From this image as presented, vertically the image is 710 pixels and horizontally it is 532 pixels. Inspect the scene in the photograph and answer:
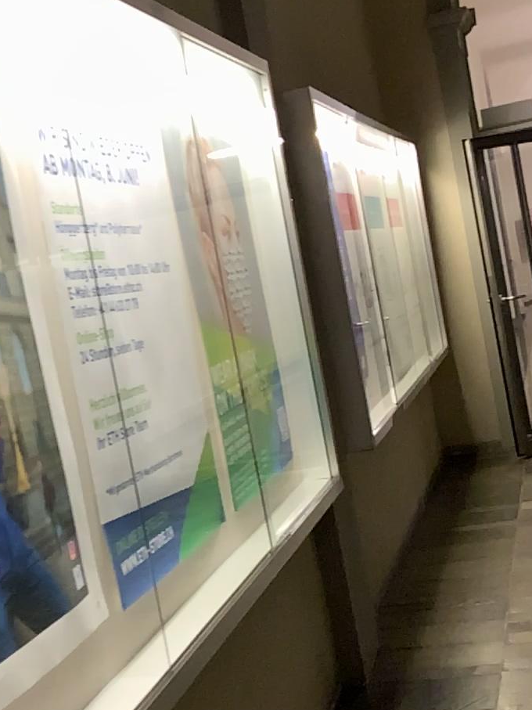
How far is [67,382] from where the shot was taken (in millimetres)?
2436

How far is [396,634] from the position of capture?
490 cm

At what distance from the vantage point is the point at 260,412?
3843 millimetres

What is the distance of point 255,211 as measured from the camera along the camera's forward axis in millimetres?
4003

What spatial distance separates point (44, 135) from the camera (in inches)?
99.5

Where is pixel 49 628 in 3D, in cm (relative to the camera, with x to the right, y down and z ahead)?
(-38, 48, 215)

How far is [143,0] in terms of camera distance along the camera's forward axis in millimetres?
3151

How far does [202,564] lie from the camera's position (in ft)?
9.91

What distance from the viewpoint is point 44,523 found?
88.7 inches

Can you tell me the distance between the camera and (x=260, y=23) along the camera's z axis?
4.61 meters
